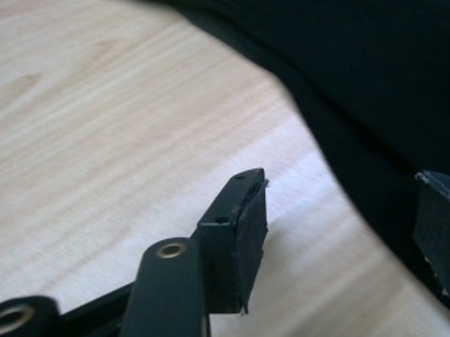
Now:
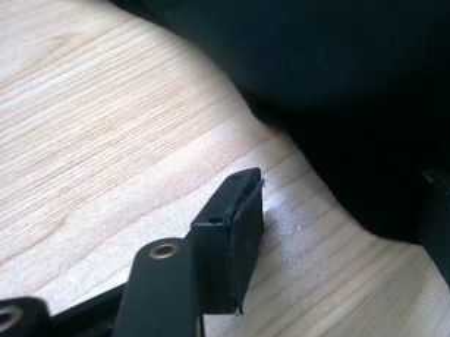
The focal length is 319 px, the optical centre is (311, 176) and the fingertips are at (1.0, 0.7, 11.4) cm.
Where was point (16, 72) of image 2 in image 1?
[65, 79]
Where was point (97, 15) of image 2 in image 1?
[138, 20]
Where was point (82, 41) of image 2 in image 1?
[126, 47]
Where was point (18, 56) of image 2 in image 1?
[65, 62]
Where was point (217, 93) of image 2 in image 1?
[262, 101]
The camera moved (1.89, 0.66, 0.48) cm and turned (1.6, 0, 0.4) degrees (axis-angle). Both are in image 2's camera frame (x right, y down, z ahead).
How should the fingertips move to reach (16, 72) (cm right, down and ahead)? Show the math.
Match in image 1: (65, 79)
Lens distortion: small
Without the rotation = (65, 79) rotated by (-1.6, 0, -0.4) degrees = (66, 90)
Disparity in x = 66 - 16 = 50 px
Pixels from centre = 66 - 311 = -245 px
Depth = (focal length * move right - pixels from centre * move ahead) / disparity = (319 * 1.89 - (-245) * 0.48) / 50 = (602.91 - (-117.6)) / 50 = 720.51 / 50 = 14.4 cm
Right of the camera = (x - centre x) * depth / focal length = (16 - 311) * 14.4 / 319 = -13.3 cm
Down from the camera = (y - centre y) * depth / focal length = (72 - 176) * 14.4 / 319 = -4.7 cm
Offset = (right, down, depth) - fingertips = (-13.3, -4.7, 14.4) - (1.0, 0.7, 11.4) = (-14.3, -5.4, 3.0) cm
Between the fingers? no
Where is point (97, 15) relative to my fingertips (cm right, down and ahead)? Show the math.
Match in image 1: (138, 20)
Lens distortion: small
Without the rotation = (138, 20) rotated by (-1.6, 0, -0.4) degrees = (139, 32)
Disparity in x = 139 - 97 = 42 px
Pixels from centre = 139 - 311 = -172 px
Depth = (focal length * move right - pixels from centre * move ahead) / disparity = (319 * 1.89 - (-172) * 0.48) / 42 = (602.91 - (-82.56)) / 42 = 685.47 / 42 = 16.3 cm
Right of the camera = (x - centre x) * depth / focal length = (97 - 311) * 16.3 / 319 = -10.9 cm
Down from the camera = (y - centre y) * depth / focal length = (15 - 176) * 16.3 / 319 = -8.2 cm
Offset = (right, down, depth) - fingertips = (-10.9, -8.2, 16.3) - (1.0, 0.7, 11.4) = (-11.9, -8.9, 4.9) cm
Between the fingers? no
